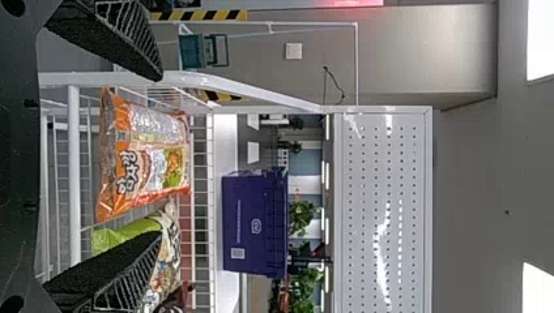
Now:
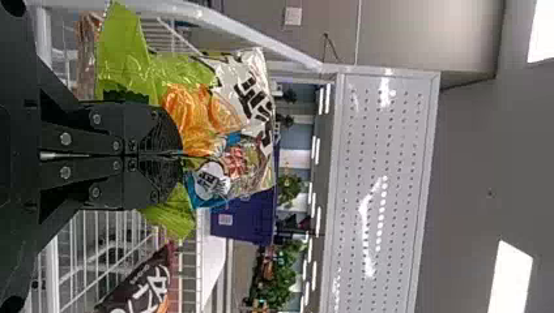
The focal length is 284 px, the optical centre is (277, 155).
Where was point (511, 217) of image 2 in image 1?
[532, 236]
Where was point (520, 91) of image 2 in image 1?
[524, 108]
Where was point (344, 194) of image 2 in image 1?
[349, 228]
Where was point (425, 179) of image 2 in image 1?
[428, 209]
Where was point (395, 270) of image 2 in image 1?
[407, 302]
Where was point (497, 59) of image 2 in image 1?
[496, 78]
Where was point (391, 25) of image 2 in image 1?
[388, 53]
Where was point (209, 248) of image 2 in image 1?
[223, 283]
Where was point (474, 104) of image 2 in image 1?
[480, 123]
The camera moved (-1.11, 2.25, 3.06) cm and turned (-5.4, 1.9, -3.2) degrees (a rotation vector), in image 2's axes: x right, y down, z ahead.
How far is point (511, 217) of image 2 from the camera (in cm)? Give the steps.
In image 1: (532, 236)
Lens distortion: small
Without the rotation = (532, 236) rotated by (5.4, -1.9, 3.2) degrees = (506, 219)
Disparity in x = 506 - 511 = -5 px, too small to triangulate
Depth by eye ≈ 186.6 cm
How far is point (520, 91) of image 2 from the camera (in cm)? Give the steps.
In image 1: (524, 108)
Lens distortion: small
Without the rotation = (524, 108) rotated by (5.4, -1.9, 3.2) degrees = (515, 95)
Disparity in x = 515 - 520 = -5 px, too small to triangulate
Depth by eye ≈ 185.5 cm
